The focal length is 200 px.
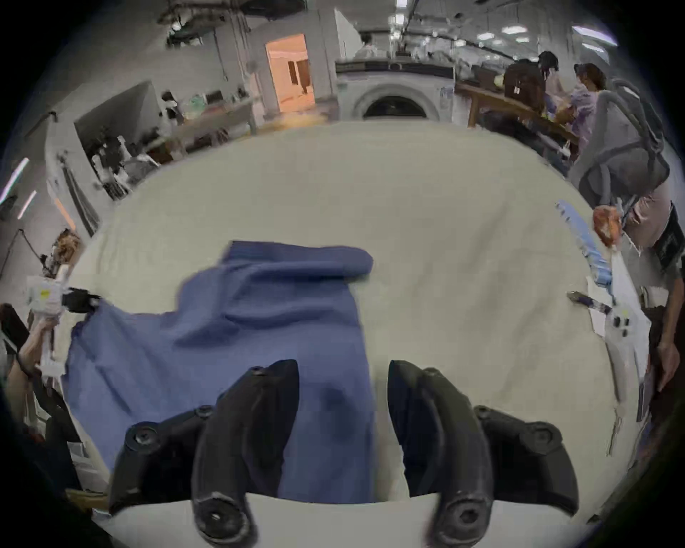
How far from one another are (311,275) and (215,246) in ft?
0.50

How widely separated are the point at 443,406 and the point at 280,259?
0.608 ft

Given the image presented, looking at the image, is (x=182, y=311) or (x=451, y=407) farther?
(x=182, y=311)

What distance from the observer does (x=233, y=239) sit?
0.25 meters

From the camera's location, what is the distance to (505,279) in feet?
0.55

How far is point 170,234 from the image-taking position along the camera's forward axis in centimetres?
29.0

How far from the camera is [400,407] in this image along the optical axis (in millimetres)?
109

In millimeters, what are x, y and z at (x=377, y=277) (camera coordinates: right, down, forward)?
(33, 3, 186)

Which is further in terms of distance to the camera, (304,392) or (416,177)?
(416,177)

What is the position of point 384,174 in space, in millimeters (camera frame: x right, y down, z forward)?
(70, -166, 308)

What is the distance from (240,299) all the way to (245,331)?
0.123 ft

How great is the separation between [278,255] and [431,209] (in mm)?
198

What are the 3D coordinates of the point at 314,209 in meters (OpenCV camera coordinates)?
(-0.037, -0.088, 0.264)

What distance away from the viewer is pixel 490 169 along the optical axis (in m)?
0.32

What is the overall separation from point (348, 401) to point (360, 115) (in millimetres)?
1146

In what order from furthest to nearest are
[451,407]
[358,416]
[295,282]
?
[295,282] > [358,416] > [451,407]

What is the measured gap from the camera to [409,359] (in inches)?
5.47

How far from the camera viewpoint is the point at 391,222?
0.759 ft

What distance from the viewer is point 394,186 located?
0.28 meters

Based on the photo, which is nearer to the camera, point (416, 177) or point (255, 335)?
point (255, 335)

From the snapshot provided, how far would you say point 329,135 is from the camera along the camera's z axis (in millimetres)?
508

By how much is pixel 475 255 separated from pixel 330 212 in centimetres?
18.3

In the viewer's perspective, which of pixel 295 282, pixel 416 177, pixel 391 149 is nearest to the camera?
pixel 295 282
